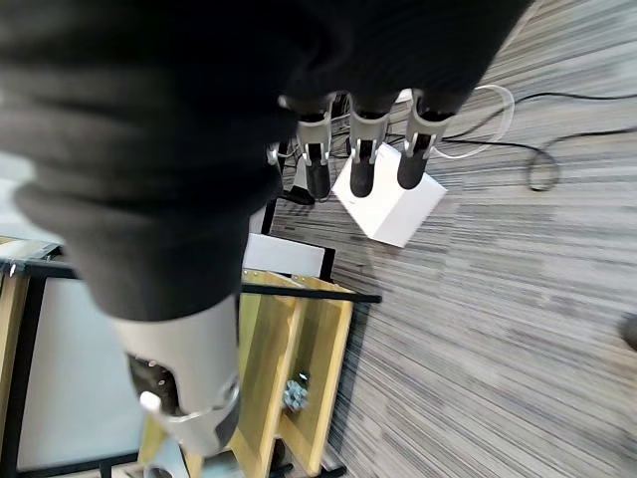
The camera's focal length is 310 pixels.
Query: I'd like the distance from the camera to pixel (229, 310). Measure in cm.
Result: 6.7
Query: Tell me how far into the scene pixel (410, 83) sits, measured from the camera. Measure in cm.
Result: 7.3
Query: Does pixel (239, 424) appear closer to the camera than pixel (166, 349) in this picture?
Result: nope
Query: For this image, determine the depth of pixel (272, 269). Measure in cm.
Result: 98.9
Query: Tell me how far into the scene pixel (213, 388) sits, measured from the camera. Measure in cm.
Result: 7.0
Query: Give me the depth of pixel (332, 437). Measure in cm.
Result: 95.4
